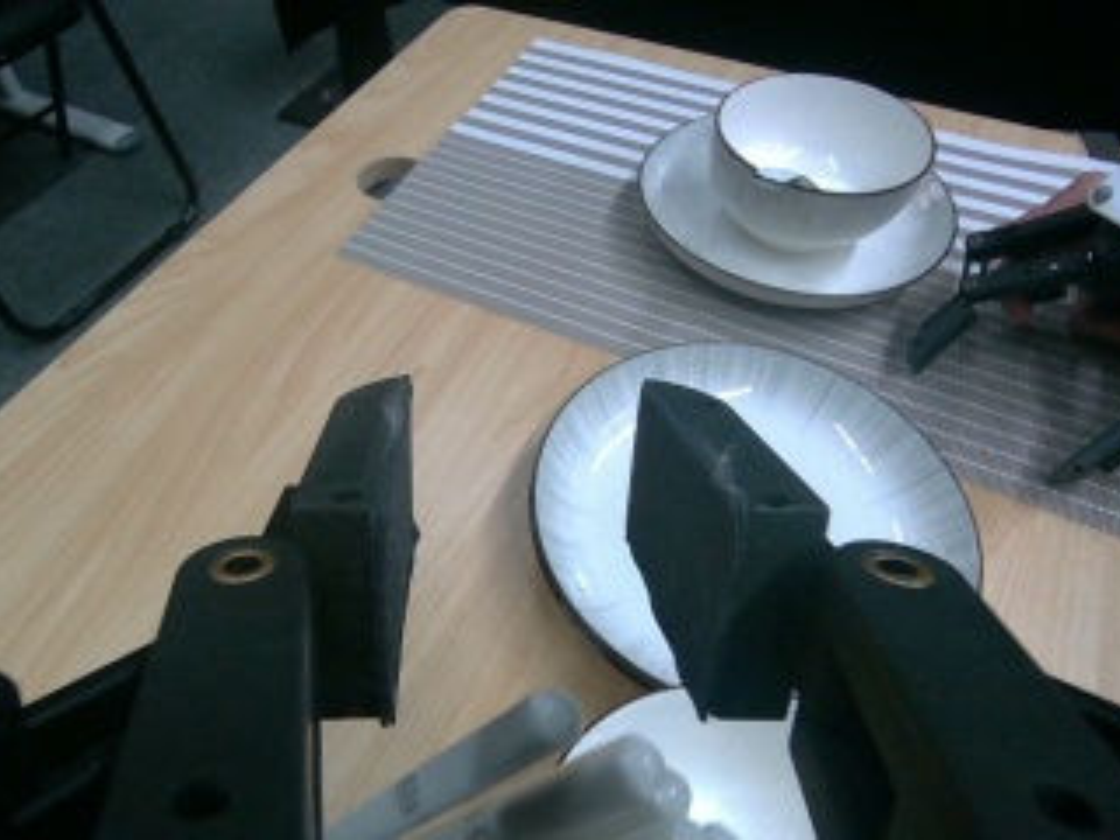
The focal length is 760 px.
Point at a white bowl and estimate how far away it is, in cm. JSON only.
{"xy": [824, 148], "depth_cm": 45.2}
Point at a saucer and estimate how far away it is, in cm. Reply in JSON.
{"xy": [834, 278], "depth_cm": 43.5}
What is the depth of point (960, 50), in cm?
129.0
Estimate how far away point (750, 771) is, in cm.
24.3
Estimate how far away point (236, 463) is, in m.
0.387
